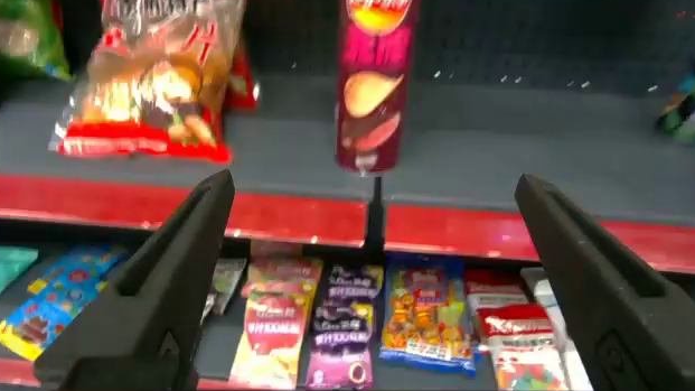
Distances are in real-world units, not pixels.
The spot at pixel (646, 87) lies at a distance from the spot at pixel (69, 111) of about 76 cm.
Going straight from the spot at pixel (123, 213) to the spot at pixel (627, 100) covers 66 cm.
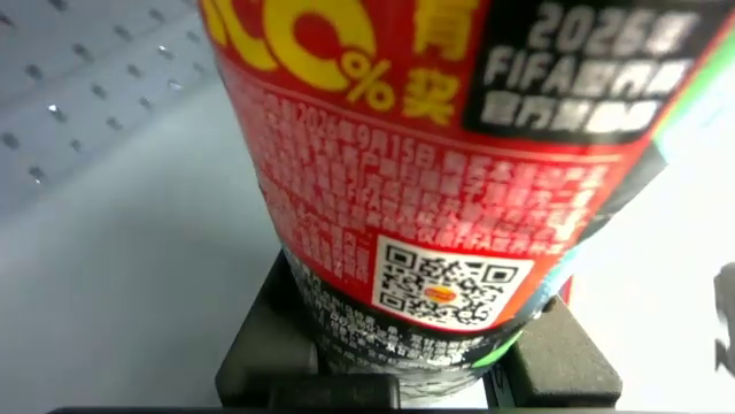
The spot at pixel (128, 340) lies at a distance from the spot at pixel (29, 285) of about 6 cm.
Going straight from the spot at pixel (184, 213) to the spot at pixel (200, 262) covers 3 cm.
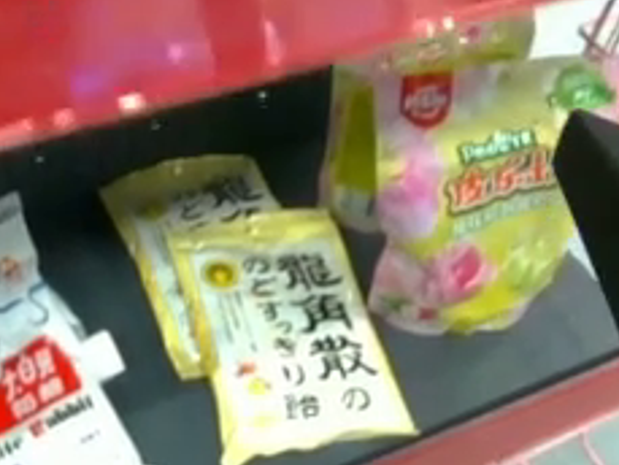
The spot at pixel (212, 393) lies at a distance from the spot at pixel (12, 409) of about 14 cm.
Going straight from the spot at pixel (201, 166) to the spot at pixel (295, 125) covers 10 cm.
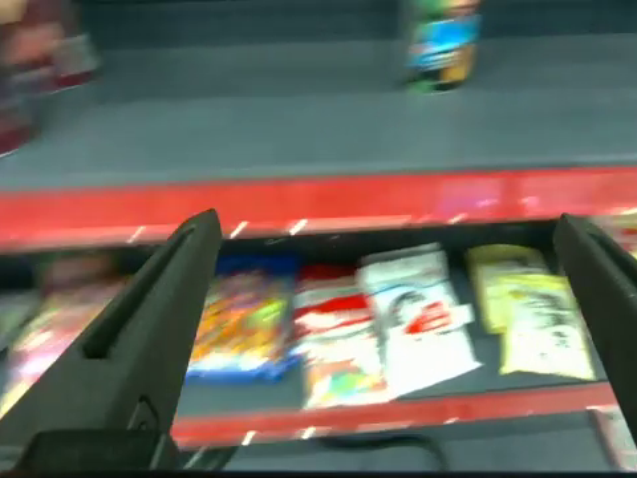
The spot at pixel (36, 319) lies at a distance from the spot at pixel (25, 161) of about 47 cm.
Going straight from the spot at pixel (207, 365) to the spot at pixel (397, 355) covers 28 cm.
